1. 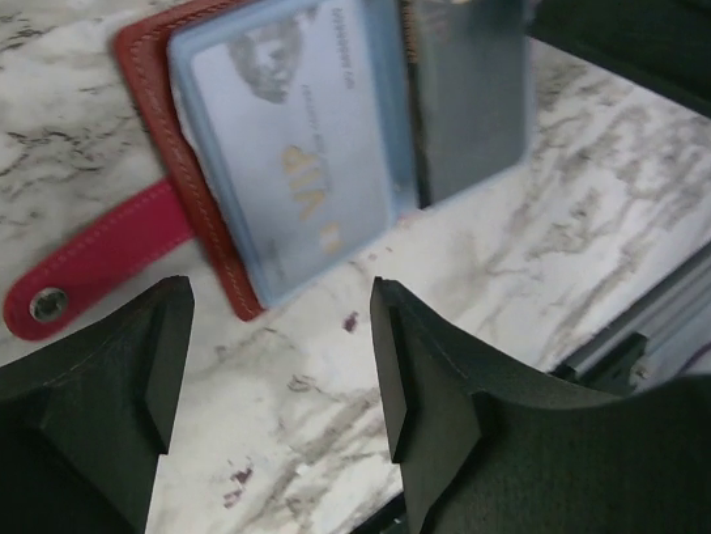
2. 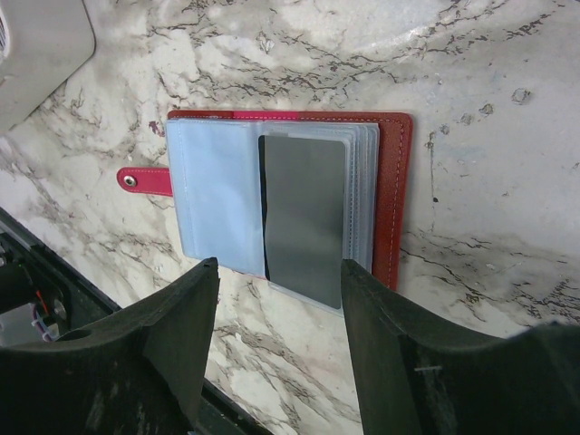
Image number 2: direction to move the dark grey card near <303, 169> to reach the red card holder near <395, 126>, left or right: right
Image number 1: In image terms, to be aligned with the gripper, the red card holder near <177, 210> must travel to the right.
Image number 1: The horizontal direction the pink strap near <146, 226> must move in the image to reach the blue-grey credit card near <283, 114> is right.
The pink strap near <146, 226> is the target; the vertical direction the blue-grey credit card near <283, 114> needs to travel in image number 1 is down.
